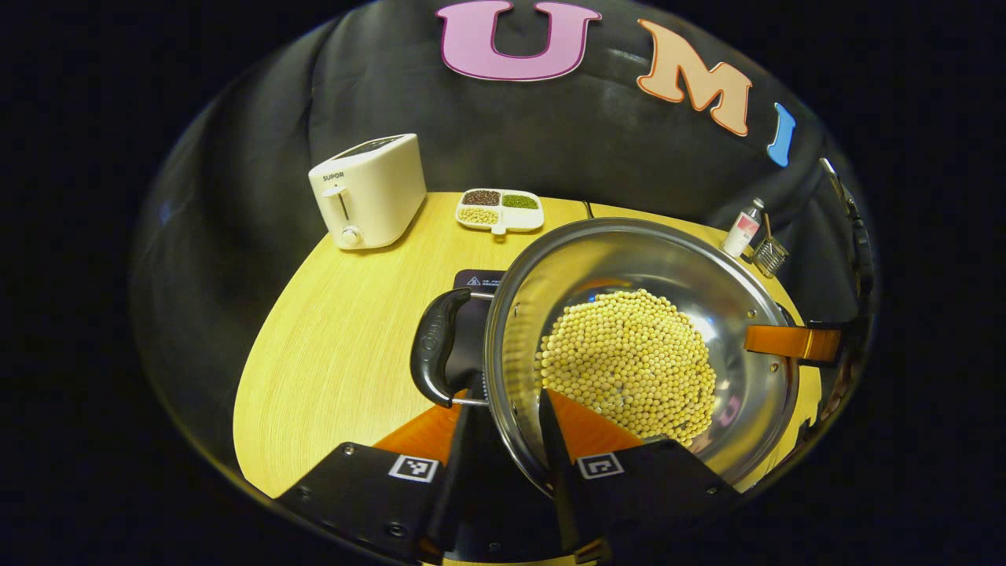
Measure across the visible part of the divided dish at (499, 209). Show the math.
Actual size ≈ 14.3 cm
Opposite edges: (455, 212), (543, 212)
Size in pixels = 543 − 455 = 88 px
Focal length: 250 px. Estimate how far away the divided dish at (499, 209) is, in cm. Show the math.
Distance from the camera = focal length × actual size / size in pixels = 250 × 14.3 / 88 = 40.6 cm
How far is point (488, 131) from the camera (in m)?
0.36
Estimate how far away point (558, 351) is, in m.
0.18
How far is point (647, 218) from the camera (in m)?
0.46
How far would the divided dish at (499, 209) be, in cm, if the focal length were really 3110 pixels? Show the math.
Distance from the camera = focal length × actual size / size in pixels = 3110 × 14.3 / 88 = 505.4 cm
